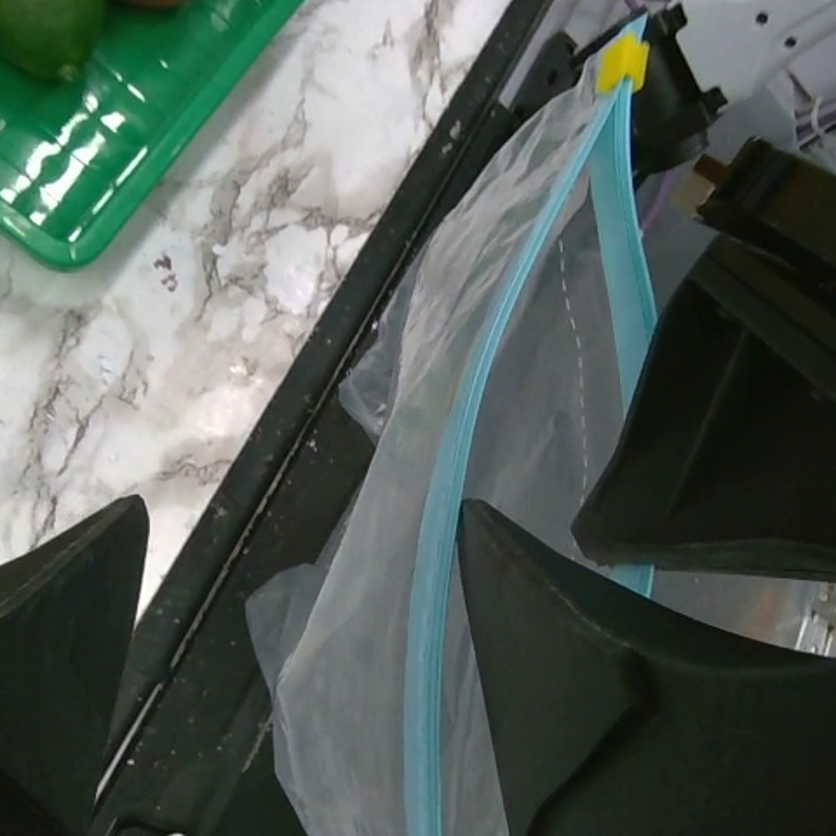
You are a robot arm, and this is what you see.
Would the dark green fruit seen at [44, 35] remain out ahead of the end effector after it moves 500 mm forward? nope
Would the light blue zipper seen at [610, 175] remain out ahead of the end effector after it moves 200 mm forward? nope
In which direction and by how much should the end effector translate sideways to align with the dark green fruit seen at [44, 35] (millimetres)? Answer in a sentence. Taken left-right from the claw, the dark green fruit seen at [44, 35] is located 124 mm left.
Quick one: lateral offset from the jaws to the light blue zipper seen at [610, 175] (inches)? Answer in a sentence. To line the gripper up with the light blue zipper seen at [610, 175], it needs to move 3.2 in right.
